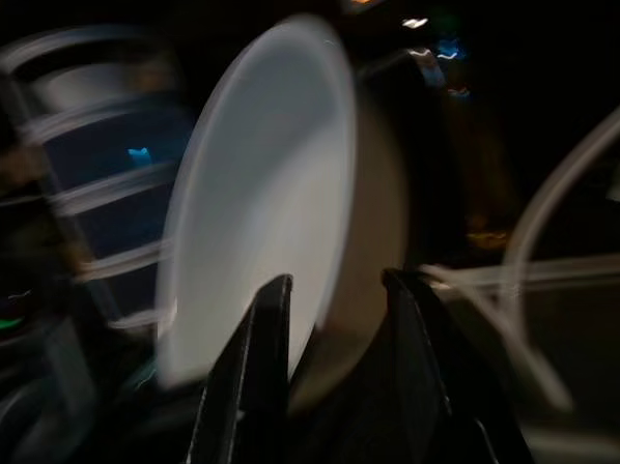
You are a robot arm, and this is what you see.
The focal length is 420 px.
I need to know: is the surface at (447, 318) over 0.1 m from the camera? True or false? False.
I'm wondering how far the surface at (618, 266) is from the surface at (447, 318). About 0.432 m.
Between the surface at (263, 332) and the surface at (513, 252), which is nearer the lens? The surface at (263, 332).
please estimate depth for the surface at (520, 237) About 0.366 m.
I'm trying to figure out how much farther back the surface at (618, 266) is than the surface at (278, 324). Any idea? About 0.330 m.
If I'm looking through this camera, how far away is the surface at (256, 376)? About 0.070 m.
